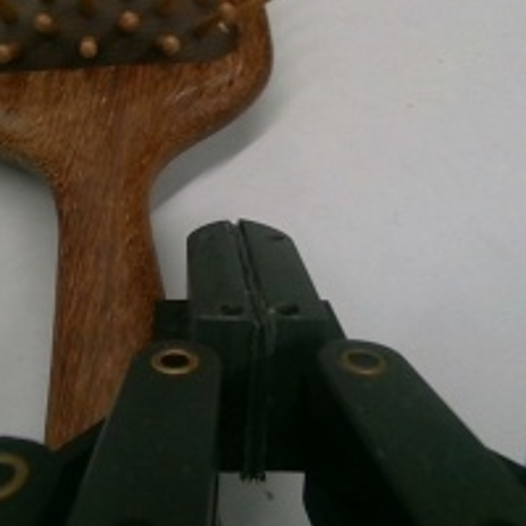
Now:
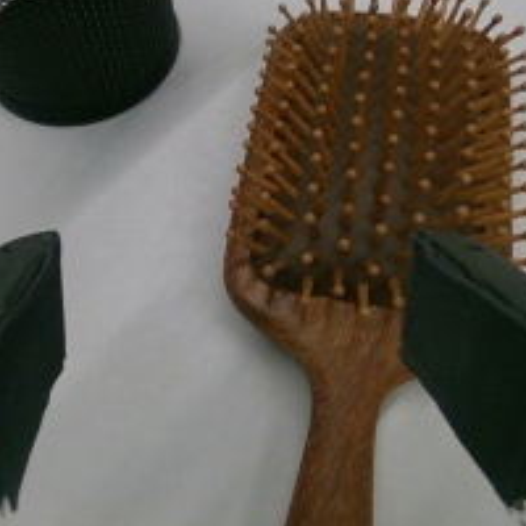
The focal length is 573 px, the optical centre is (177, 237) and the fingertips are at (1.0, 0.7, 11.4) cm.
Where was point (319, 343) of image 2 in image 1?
[45, 125]
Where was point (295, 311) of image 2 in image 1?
[2, 96]
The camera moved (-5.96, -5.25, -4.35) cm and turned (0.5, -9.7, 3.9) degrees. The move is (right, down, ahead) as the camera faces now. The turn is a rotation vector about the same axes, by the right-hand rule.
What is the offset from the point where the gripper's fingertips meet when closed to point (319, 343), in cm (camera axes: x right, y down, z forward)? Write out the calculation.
In image 1: (45, 125)
Lens distortion: small
Corrected for the turn = (45, 125) rotated by (-0.5, 9.7, -3.9) degrees = (137, 139)
Disparity in y = 139 - 343 = -204 px
Pixels from centre = 139 - 237 = -98 px
Depth = (focal length × move down - pixels from centre × move ahead) / disparity = (573 × (-5.25) - (-98) × (-4.35)) / (-204) = (-3008.25 - 426.3) / (-204) = -3434.55 / (-204) = 16.8 cm
Right of the camera = (x - centre x) × depth / focal length = (319 - 177) × 16.8 / 573 = 4.2 cm
Down from the camera = (y - centre y) × depth / focal length = (343 - 237) × 16.8 / 573 = 3.1 cm
Offset = (right, down, depth) - fingertips = (4.2, 3.1, 16.8) - (1.0, 0.7, 11.4) = (3.2, 2.4, 5.4) cm
Between the fingers? no
